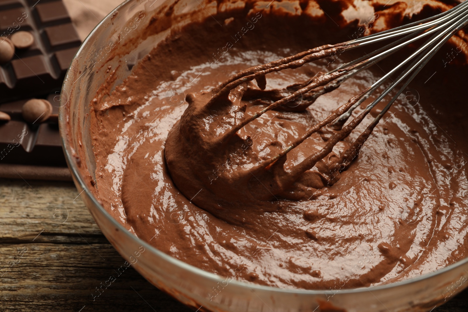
<question>please estimate depth for the chocolate chip @ (36, 110)
Tell me briefly.</question>
<answer>Approximately 10.7 inches.</answer>
<question>Tell me the width of the chocolate chip @ (36, 110) in the real world. Tell me briefly.</question>
<answer>Probably around 0.5 inches.</answer>
